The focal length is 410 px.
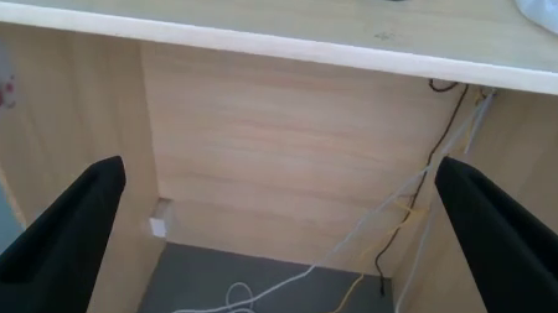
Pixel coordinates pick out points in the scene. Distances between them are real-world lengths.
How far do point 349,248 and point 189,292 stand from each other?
486 millimetres

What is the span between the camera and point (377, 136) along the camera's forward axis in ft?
3.113

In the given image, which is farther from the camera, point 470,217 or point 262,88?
point 262,88

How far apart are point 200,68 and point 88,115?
277 millimetres

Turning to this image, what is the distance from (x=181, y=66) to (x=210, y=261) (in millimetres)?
633

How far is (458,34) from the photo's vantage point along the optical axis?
37.7 centimetres

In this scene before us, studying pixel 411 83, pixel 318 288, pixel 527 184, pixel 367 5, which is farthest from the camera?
pixel 318 288

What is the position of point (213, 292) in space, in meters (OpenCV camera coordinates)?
(-0.190, 0.401, 1.169)

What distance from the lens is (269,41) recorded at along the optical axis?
0.323 meters

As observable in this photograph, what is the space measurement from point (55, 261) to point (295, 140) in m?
0.899

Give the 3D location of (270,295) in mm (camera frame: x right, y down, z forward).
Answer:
(-22, 407, 1173)

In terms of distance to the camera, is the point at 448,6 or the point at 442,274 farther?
the point at 442,274

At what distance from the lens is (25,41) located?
497 mm

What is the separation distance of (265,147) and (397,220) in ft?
1.332

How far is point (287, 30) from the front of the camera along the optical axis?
345mm

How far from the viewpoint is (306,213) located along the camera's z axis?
112.6 centimetres

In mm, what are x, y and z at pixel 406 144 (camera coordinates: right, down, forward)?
(289, -26, 953)

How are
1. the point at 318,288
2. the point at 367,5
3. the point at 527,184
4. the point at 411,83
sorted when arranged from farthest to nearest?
the point at 318,288 > the point at 411,83 > the point at 527,184 > the point at 367,5

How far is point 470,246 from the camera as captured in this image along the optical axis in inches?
4.60

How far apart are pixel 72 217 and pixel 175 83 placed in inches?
33.12

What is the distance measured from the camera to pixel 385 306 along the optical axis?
1171mm

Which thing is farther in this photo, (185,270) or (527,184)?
(185,270)

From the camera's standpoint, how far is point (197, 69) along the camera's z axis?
877 millimetres
